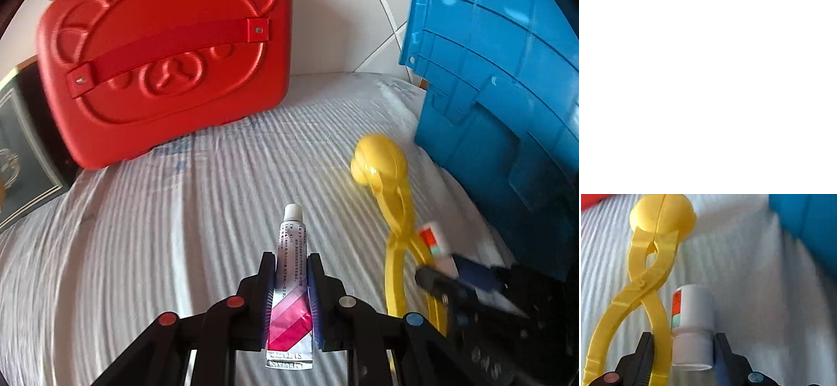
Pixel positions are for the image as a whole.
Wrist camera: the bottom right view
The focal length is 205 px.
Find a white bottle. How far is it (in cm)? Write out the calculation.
Location: (692, 324)
Edge pixels: (671, 327), (715, 327)
Apparent size = 715 − 671 = 44 px
Actual size ≈ 2.5 cm
Depth = focal length × actual size ÷ apparent size = 205 × 2.5 ÷ 44 = 11.6 cm
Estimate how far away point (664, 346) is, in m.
0.105
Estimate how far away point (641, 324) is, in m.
0.134
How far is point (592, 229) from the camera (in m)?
0.216
